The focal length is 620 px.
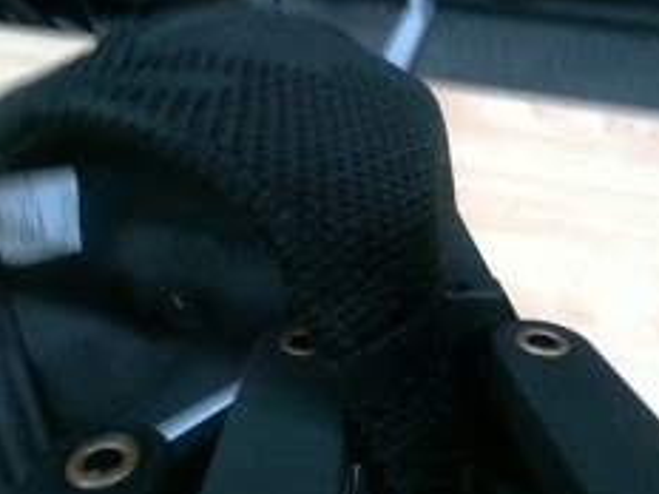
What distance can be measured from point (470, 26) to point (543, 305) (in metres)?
1.582

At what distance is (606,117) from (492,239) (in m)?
0.156

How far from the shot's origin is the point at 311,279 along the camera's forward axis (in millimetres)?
73

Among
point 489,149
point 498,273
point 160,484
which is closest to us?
point 160,484

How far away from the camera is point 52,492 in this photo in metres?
0.055

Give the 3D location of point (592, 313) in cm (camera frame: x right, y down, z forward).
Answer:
(13.7, 3.5, 32.4)

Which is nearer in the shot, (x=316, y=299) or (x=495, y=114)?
(x=316, y=299)

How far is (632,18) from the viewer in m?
1.752

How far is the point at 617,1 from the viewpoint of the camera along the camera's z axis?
1.822 meters

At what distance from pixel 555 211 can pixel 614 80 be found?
1.365 metres

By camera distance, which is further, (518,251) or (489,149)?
(489,149)

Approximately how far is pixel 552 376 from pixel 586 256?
1.005ft

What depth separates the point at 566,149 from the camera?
0.413 meters

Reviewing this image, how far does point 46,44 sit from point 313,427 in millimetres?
548

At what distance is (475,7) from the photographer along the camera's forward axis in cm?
181.3

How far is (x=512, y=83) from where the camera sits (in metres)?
1.546

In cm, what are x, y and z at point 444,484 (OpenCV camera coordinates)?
(1.3, 2.7, 7.2)

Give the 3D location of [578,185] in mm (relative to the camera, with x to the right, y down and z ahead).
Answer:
(157, -39, 389)

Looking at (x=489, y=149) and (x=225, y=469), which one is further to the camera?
(x=489, y=149)

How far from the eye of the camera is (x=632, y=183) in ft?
1.283

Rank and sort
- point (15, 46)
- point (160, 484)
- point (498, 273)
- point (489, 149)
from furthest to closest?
point (15, 46)
point (489, 149)
point (498, 273)
point (160, 484)

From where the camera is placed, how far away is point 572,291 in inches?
13.17

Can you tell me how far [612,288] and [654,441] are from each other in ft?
0.996
